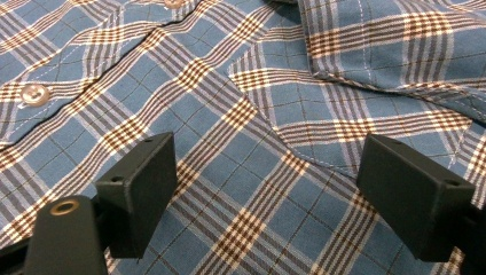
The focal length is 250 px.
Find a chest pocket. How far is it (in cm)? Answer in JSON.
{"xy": [345, 120], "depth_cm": 11.6}
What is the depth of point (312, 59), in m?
0.13
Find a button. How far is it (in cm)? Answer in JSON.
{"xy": [36, 94], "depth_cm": 11.9}
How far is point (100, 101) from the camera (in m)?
0.12
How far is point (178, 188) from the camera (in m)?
0.10
